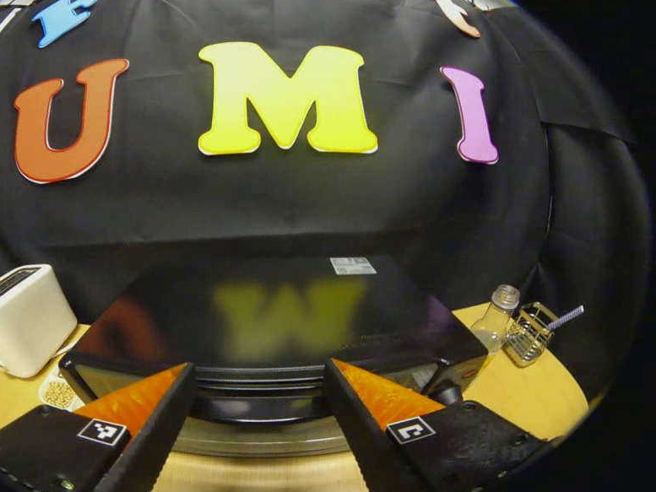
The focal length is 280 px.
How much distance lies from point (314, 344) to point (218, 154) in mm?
382

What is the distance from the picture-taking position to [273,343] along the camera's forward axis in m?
0.16

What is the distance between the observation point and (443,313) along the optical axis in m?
0.21

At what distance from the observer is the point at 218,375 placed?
127mm

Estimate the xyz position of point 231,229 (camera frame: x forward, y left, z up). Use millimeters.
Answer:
(430, 160, 33)

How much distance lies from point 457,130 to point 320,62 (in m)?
0.34

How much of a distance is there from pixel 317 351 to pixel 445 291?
558 millimetres

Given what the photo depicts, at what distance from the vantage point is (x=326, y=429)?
15.0cm

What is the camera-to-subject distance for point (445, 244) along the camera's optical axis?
1.897ft

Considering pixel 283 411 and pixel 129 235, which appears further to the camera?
pixel 129 235

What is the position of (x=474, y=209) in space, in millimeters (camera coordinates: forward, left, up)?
(577, -357, 97)

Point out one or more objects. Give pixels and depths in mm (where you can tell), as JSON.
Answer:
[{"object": "wire holder", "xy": [530, 332]}, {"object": "glass bottle", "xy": [496, 319]}, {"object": "black electric oven", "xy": [265, 310], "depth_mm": 199}, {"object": "white toaster", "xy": [16, 319]}]

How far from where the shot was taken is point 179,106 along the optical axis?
1.178 feet

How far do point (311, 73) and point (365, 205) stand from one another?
30.7cm

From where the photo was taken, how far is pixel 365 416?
0.09 meters

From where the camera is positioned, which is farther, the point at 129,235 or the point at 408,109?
the point at 408,109

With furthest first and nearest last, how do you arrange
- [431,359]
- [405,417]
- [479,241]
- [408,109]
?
1. [479,241]
2. [408,109]
3. [431,359]
4. [405,417]

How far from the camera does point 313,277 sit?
263 millimetres
